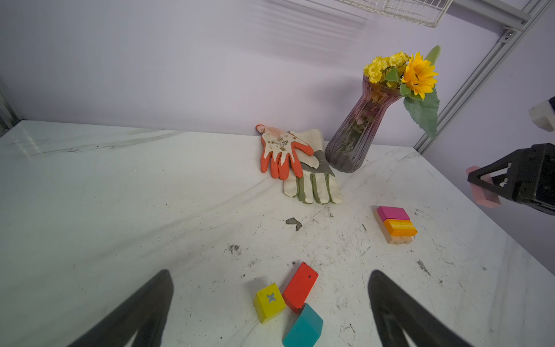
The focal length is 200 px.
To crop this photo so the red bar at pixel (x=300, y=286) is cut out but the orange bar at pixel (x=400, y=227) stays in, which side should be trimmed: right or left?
Left

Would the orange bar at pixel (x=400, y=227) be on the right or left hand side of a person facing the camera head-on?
Left

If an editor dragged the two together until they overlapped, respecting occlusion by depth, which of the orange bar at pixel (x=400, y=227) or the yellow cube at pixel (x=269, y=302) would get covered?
The orange bar

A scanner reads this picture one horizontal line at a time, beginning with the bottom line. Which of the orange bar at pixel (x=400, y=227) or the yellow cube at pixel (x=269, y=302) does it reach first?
The yellow cube

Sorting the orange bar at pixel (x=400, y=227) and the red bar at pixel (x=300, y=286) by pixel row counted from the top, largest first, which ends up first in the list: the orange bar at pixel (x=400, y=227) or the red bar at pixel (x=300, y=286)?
The red bar

